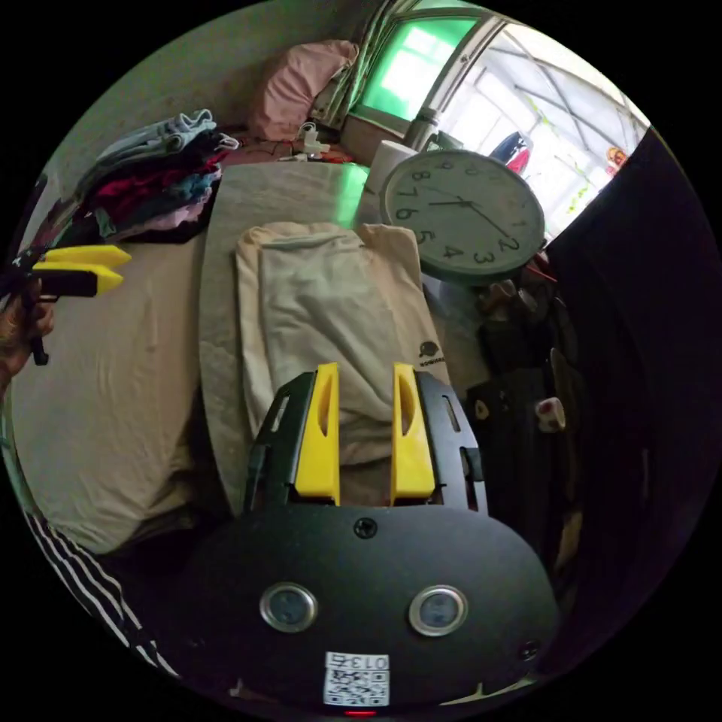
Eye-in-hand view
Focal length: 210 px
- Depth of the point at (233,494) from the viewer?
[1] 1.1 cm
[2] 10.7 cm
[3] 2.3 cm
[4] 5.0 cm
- [2]
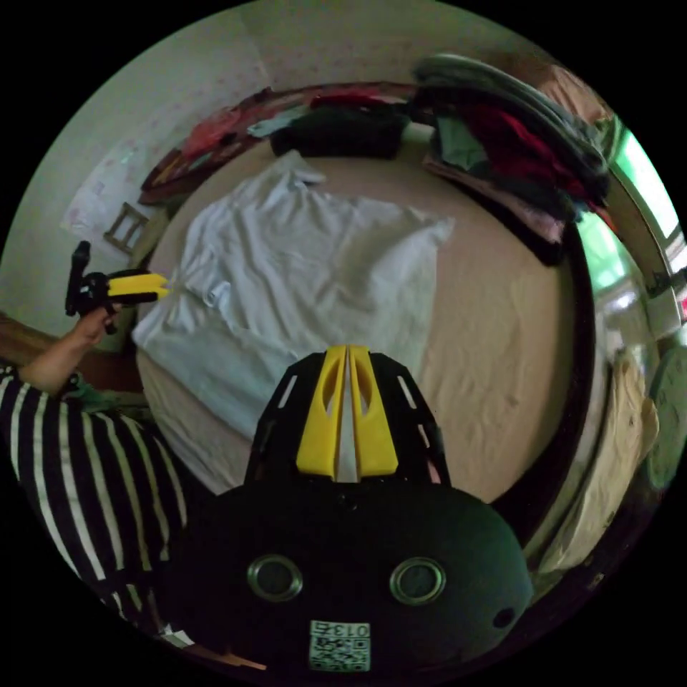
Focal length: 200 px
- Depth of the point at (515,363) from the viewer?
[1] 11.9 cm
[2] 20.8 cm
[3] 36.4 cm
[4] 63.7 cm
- [2]
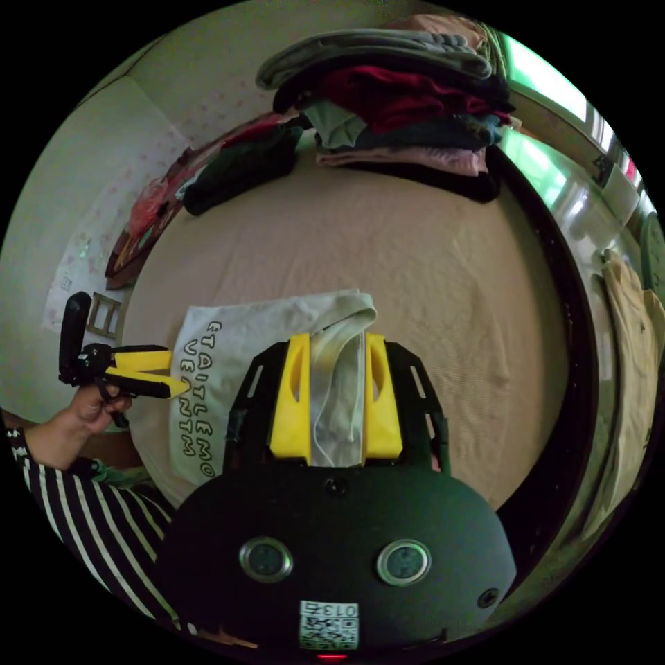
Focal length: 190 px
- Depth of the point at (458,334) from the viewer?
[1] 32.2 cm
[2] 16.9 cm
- [2]
